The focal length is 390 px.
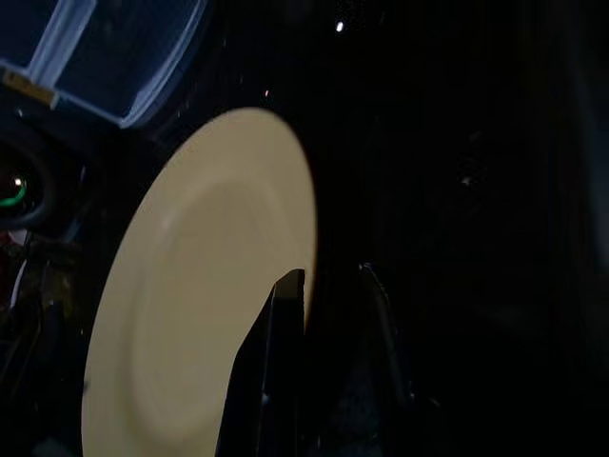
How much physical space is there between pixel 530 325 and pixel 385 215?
6.5 cm

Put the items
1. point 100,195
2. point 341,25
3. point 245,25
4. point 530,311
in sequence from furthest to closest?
point 100,195 > point 245,25 > point 341,25 > point 530,311

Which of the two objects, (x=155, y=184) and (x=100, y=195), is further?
(x=100, y=195)

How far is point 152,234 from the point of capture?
0.898 feet

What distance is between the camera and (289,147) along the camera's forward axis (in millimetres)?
169

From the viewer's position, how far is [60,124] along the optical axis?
49.1cm

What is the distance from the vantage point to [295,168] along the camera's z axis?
166mm

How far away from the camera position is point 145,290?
0.862 ft

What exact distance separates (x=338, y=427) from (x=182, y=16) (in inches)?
17.11

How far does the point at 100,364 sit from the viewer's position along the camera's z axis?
0.247m

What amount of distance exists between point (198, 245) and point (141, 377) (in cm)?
8.5

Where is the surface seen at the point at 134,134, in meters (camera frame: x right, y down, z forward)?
(-0.205, -0.105, 0.470)

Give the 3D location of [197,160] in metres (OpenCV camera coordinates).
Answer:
(-0.068, -0.039, 0.250)

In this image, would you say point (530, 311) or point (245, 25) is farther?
point (245, 25)

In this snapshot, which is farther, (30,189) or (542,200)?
(30,189)

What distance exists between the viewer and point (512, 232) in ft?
0.396

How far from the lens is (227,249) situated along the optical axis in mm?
212

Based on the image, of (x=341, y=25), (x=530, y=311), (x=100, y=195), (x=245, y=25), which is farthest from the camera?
(x=100, y=195)

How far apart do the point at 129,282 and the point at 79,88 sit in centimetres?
28.3

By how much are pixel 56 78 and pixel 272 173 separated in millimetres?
353

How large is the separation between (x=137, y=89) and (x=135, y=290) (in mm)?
298

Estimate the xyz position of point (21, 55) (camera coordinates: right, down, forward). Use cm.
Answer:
(-30.2, -17.7, 41.5)

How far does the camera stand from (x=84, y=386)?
9.59 inches
